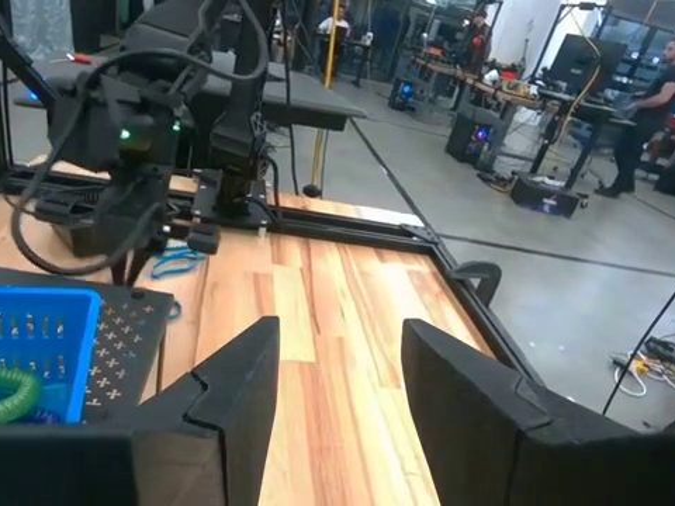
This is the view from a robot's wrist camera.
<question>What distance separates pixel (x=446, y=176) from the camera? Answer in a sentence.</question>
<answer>Pixel (x=446, y=176) appears at a camera distance of 470.7 centimetres.</answer>
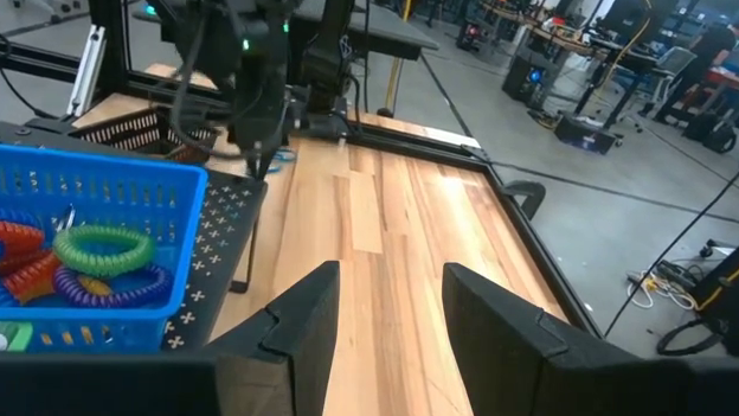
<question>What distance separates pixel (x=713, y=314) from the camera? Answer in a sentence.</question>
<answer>Pixel (x=713, y=314) appears at a camera distance of 196.2 centimetres.</answer>
